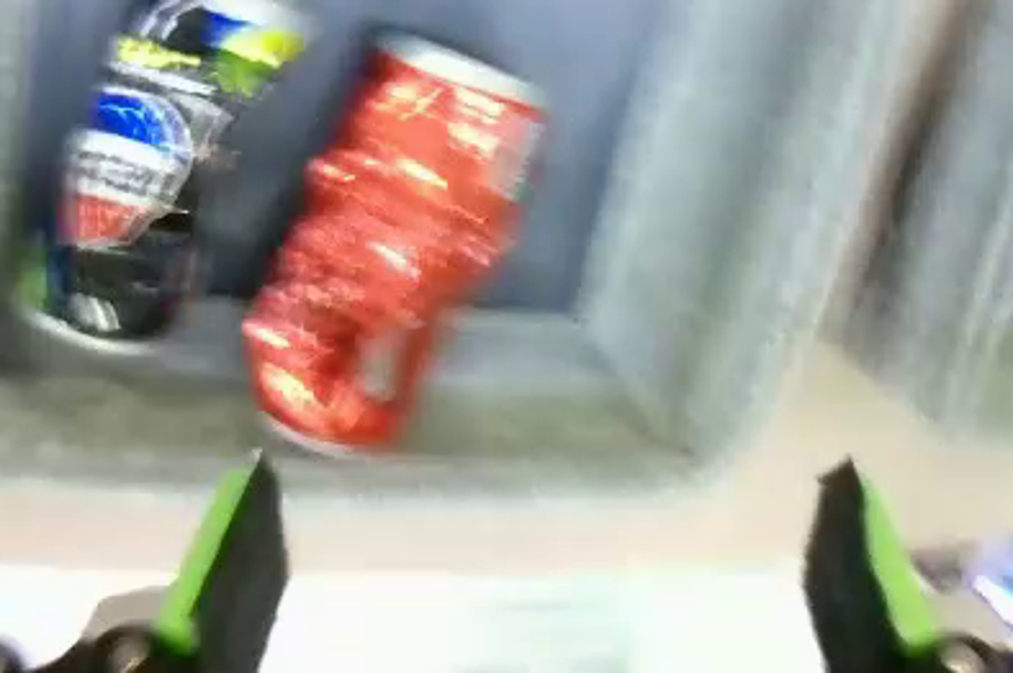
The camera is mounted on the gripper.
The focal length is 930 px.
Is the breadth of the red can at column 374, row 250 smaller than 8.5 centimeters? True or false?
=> true
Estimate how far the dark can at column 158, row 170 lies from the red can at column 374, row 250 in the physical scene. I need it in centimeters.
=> That's roughly 6.6 centimeters.
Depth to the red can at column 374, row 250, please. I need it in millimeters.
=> The depth is 269 millimeters.
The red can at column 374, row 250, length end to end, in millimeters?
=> Probably 129 millimeters.
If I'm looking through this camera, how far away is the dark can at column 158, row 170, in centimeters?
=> Close to 24.5 centimeters.
